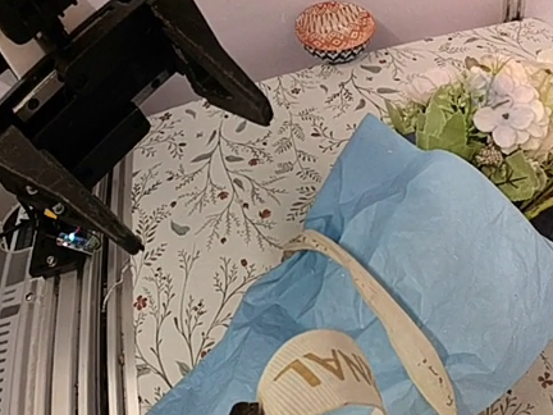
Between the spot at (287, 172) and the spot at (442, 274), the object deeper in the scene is the spot at (287, 172).
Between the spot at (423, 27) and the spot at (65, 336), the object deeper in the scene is the spot at (423, 27).
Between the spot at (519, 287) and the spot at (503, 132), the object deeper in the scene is the spot at (503, 132).
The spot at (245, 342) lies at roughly 10.4 in from the camera.
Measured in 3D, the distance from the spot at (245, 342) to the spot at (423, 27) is 24.7 in.
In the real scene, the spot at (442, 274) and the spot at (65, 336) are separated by 13.3 in, point to point.
